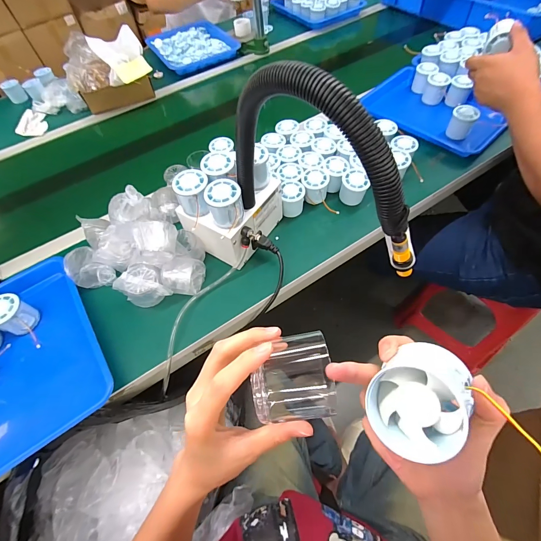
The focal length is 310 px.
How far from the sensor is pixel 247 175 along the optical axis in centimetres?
48.7

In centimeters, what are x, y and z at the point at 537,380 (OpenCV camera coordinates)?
(97.6, 40.1, 111.8)

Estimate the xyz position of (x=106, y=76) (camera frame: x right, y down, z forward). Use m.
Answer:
(-0.519, -0.614, 0.967)

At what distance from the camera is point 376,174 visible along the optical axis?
29.0cm

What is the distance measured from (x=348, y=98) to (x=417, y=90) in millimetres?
788

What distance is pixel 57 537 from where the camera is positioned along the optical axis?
0.462m

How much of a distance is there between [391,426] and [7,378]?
0.634 m

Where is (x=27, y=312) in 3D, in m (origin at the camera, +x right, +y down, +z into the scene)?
(-0.428, 0.074, 0.538)

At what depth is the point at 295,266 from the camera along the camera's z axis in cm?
60.2

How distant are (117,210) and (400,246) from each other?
1.492 ft

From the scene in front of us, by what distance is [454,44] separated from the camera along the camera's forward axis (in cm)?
89.3

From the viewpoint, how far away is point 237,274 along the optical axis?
59.1cm

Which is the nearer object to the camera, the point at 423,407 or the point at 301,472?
the point at 423,407

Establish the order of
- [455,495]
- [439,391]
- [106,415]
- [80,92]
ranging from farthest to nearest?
[80,92] > [106,415] > [455,495] > [439,391]

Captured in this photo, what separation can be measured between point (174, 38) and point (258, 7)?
1.224 feet

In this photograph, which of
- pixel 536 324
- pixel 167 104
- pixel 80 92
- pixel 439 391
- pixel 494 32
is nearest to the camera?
pixel 439 391

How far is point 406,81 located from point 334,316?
0.885 meters

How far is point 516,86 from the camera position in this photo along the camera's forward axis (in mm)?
521

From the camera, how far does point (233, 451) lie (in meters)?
0.225

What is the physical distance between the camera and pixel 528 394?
3.806 ft

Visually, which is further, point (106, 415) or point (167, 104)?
point (167, 104)

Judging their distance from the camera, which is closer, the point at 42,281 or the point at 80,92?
the point at 42,281

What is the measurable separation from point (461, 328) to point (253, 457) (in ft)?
4.713
